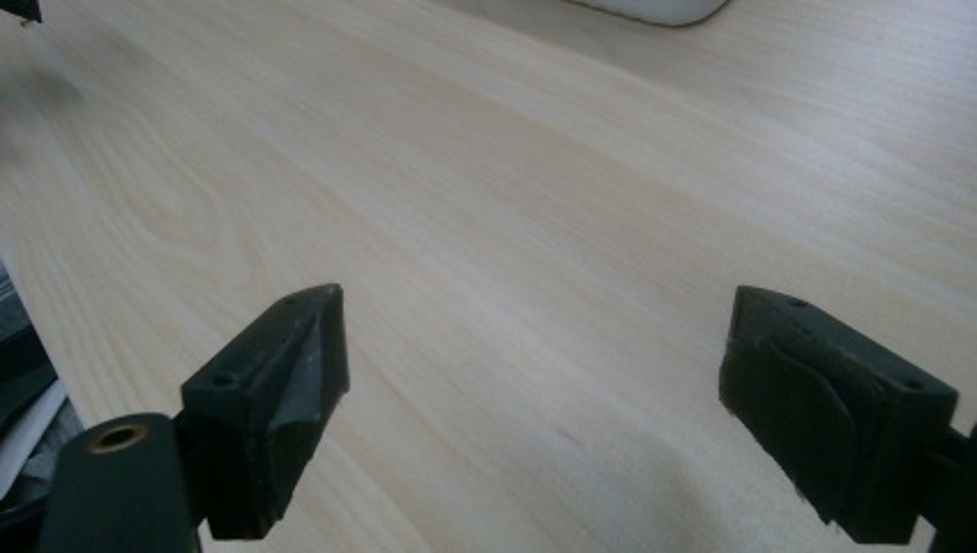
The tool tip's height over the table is 4 centimeters.
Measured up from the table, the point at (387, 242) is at 0 centimeters.
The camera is 14 centimeters above the table.
